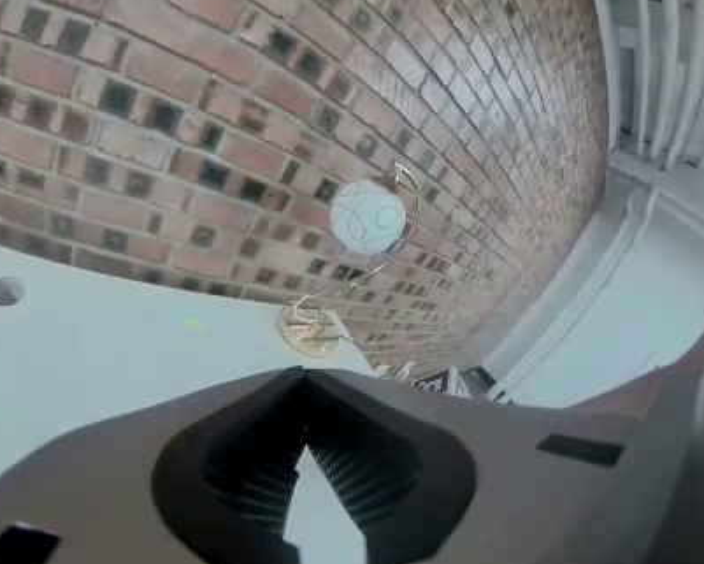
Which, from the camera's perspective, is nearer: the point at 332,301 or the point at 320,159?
the point at 320,159

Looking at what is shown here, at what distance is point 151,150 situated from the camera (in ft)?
0.992

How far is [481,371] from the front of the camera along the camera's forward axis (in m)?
3.102

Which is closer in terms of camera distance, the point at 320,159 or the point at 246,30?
the point at 246,30

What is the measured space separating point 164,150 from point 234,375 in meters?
0.385

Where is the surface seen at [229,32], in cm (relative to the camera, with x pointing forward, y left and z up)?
(25.0, 16.6, 35.8)

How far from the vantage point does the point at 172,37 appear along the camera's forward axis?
215mm

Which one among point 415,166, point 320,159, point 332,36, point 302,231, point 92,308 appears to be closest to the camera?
point 92,308

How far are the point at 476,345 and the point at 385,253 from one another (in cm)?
188.5

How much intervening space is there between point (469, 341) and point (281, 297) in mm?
1782

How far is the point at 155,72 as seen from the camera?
0.234 metres

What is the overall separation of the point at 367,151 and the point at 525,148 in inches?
28.73

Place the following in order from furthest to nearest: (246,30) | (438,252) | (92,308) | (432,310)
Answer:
(432,310)
(438,252)
(92,308)
(246,30)

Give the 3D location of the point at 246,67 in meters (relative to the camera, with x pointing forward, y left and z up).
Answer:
(0.297, 0.151, 0.324)

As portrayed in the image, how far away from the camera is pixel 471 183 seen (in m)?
0.777

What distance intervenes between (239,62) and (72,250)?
0.448 m

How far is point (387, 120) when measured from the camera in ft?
1.596

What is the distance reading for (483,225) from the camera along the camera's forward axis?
985mm

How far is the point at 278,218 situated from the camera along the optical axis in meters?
0.509

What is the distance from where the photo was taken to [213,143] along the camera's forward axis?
1.143 feet

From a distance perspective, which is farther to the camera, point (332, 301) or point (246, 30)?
point (332, 301)

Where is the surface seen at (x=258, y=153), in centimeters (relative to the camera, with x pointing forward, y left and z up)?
(40.2, 15.8, 22.1)

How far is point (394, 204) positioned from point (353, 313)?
516mm
